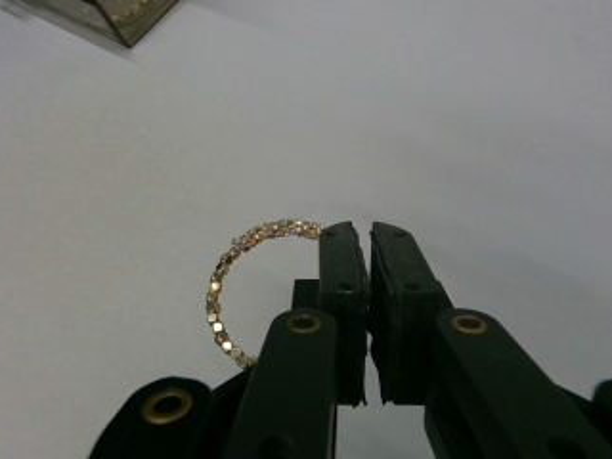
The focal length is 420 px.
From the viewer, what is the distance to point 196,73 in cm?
23.6

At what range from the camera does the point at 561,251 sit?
15.7 centimetres

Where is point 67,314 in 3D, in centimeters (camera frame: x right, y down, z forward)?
(-9.9, 3.6, 17.8)

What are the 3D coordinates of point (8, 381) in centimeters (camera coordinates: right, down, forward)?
(-11.7, 6.0, 16.9)

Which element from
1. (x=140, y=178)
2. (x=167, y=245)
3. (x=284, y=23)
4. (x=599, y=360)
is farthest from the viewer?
(x=284, y=23)

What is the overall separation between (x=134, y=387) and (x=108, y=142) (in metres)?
0.128

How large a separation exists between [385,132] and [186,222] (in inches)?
3.97

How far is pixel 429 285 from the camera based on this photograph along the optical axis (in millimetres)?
77

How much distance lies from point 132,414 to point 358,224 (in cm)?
13.0

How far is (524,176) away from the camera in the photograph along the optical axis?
174 mm

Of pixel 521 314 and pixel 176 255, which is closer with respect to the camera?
pixel 521 314

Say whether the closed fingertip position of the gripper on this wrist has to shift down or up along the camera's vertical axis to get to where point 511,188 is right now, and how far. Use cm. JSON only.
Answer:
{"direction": "up", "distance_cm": 2.4}

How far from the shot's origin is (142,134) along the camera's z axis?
0.220 m

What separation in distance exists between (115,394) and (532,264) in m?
0.167

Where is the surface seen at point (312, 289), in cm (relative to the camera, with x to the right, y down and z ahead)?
(0.2, 1.3, 9.3)

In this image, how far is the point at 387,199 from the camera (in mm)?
179

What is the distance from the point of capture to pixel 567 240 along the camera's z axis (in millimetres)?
158

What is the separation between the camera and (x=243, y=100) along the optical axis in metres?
0.220

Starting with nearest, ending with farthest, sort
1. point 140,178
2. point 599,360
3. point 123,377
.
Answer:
1. point 599,360
2. point 123,377
3. point 140,178

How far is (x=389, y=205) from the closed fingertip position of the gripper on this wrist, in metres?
0.071

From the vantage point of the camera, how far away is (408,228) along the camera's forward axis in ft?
0.562

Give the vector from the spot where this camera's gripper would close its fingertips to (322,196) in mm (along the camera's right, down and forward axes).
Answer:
(-7, -21, 73)

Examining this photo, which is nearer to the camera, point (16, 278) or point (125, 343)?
point (125, 343)

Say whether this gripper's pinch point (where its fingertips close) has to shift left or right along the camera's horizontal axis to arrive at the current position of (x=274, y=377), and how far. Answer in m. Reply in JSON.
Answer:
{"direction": "left", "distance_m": 0.019}

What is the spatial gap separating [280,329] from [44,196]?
19.1 centimetres

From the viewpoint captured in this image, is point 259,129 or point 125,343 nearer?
point 125,343

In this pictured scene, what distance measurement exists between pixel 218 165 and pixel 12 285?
0.105 meters
